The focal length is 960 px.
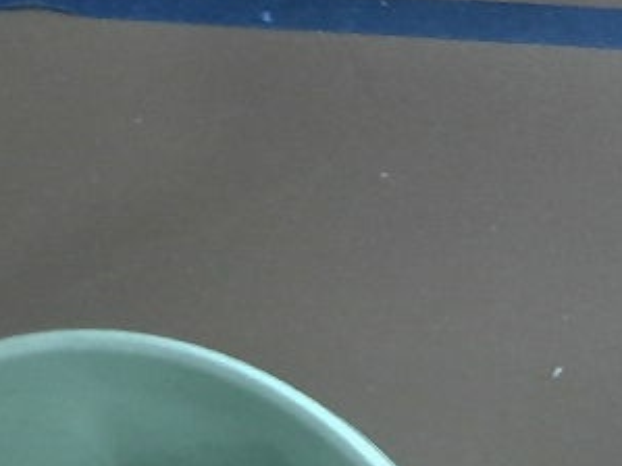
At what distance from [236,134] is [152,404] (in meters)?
0.069

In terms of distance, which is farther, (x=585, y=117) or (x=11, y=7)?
(x=11, y=7)

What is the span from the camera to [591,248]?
0.700ft

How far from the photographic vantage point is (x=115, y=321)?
227 millimetres

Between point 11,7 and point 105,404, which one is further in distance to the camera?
point 11,7

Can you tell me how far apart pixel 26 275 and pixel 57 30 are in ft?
0.195

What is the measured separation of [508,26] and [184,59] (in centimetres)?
7.8

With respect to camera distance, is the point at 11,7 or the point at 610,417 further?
the point at 11,7

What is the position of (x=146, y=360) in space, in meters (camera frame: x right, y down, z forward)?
(-0.031, 0.025, 0.191)

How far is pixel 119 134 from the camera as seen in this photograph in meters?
0.234

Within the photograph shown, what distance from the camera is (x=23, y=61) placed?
240 millimetres

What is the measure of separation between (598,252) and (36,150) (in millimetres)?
133

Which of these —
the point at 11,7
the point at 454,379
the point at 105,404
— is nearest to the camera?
the point at 105,404

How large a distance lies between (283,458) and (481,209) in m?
0.071

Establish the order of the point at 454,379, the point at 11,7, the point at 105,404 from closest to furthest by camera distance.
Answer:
the point at 105,404 → the point at 454,379 → the point at 11,7

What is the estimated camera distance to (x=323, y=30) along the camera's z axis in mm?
230

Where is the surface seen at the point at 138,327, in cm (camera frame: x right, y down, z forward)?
(-3.9, 2.2, 22.6)

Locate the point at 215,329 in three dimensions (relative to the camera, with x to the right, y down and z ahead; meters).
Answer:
(-0.021, 0.022, 0.224)

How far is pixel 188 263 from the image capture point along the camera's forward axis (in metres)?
0.227

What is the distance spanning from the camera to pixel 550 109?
0.720 ft

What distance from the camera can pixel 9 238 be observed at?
234mm

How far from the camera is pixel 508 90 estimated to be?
22.2 centimetres

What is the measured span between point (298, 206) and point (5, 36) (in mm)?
83
